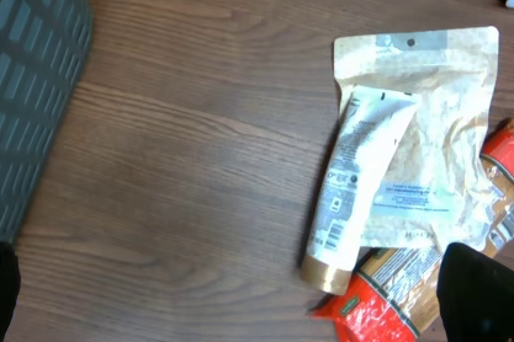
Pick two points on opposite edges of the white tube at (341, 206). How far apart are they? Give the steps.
Actual size ≈ 21.3 cm
Endpoints: (311, 284), (388, 90)
Size in the image = √((388 − 311)² + (284 − 90)²) = 209 px
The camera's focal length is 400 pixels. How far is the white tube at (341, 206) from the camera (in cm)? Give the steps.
Distance = focal length × actual size / size in the image = 400 × 21.3 / 209 = 40.8 cm
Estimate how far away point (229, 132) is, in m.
0.44
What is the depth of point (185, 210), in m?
0.43
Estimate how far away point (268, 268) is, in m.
0.42
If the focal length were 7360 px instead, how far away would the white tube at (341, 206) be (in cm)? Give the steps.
Distance = focal length × actual size / size in the image = 7360 × 21.3 / 209 = 750.1 cm
